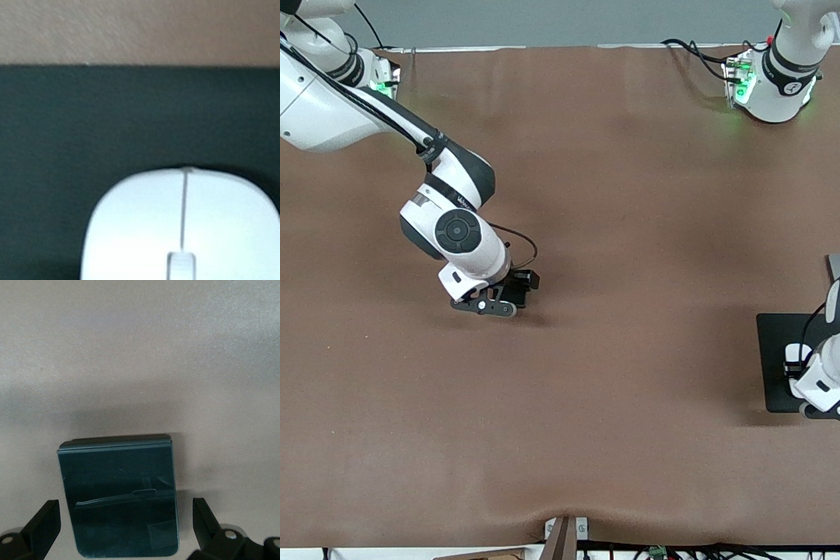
Question: Determine whether the spot at pixel [179, 238] is located at a distance greater than 350 mm from the camera.
Answer: No.

Question: Estimate how far from the lens the spot at pixel [152, 225] is. Use millimetres. A rough figure will do. Just the number.
Answer: 143

Question: Is the gap between the camera and the spot at pixel [195, 271] smaller than 70 mm?
Answer: No.

Question: What distance separates the spot at pixel [108, 259] from the camera (millimetres)? A rough figure will do. Just the number.
Answer: 146

Question: Along the viewing direction, how far away is the spot at pixel [191, 84] (millimetres)? A rough figure will do. Just the number.
Answer: 149

Question: What's the z-distance of the spot at pixel [43, 38] from the camera (millimetres)? A rough figure will do. Just the number.
Answer: 157

Question: How far off is the spot at pixel [183, 253] from whoever took this picture (millimetres)? A rough figure will do. Just the number.
Answer: 140

